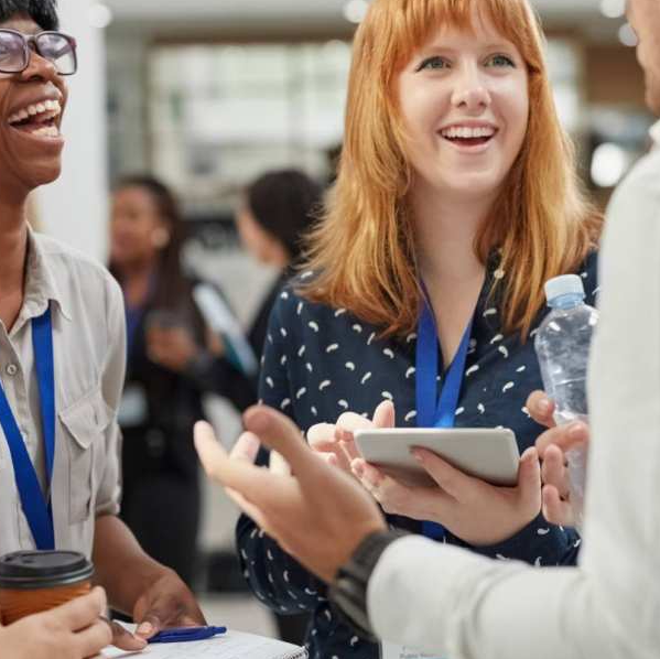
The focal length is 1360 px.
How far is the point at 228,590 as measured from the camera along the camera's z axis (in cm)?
752

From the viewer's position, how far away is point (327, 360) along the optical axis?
2.08 metres

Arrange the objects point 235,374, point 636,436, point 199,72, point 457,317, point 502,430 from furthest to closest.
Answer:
1. point 199,72
2. point 235,374
3. point 457,317
4. point 502,430
5. point 636,436

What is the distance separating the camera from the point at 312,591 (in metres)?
2.05

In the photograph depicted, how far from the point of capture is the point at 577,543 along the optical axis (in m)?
1.97

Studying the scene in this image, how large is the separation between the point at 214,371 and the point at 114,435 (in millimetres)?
2822

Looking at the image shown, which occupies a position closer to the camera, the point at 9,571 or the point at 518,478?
the point at 9,571

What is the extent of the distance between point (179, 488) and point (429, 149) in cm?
308

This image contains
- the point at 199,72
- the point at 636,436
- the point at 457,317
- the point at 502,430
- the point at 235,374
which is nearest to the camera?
the point at 636,436

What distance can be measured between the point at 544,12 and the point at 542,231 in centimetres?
629

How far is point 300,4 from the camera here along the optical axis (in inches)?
306

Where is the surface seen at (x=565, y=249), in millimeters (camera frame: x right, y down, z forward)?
(360, -122, 2061)

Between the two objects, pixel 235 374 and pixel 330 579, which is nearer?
pixel 330 579

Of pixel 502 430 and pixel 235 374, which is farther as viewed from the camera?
pixel 235 374

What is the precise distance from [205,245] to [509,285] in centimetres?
667

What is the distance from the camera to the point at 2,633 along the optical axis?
1.38 meters

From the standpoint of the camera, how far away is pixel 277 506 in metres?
1.30

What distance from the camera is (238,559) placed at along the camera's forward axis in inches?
85.1

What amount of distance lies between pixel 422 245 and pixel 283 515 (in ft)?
3.18

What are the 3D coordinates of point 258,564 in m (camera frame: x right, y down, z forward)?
(-0.11, 0.36, 2.11)

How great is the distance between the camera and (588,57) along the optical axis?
11123 mm

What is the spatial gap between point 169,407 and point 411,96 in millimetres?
3047

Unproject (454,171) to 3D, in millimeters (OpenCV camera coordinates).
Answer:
(194, -246, 2104)
